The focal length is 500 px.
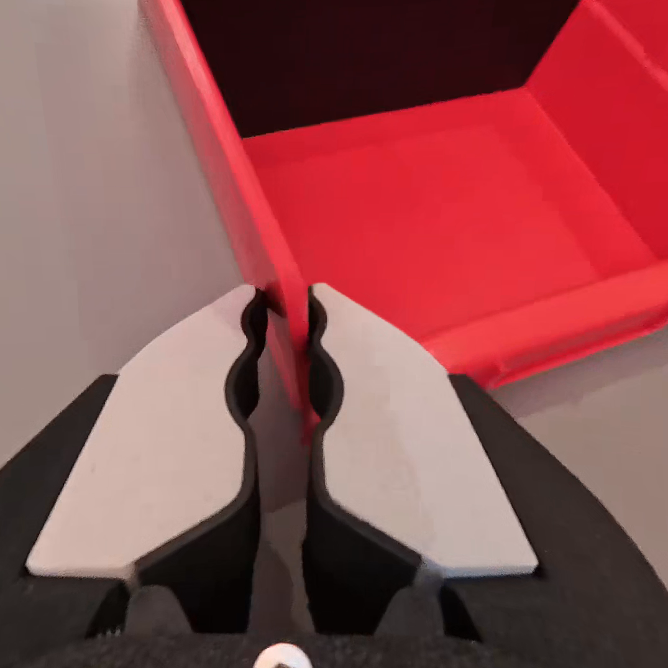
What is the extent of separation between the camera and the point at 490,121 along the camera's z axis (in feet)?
0.88

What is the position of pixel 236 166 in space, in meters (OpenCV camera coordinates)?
(-0.024, -0.041, 0.119)

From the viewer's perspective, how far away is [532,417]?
0.20 m

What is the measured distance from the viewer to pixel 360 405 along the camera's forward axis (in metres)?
0.09

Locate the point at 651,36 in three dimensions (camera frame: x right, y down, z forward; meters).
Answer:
(0.131, -0.125, 0.223)

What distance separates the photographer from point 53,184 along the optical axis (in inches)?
8.39

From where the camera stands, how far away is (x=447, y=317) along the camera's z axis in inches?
8.48

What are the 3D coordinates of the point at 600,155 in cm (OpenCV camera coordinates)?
(12.7, -8.7, 25.6)

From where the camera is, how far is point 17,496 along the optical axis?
68 millimetres

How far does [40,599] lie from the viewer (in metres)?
0.06

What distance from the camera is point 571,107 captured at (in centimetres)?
26.3

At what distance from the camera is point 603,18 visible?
0.24 meters

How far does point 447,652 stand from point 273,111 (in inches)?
8.98

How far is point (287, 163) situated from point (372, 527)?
0.664 feet
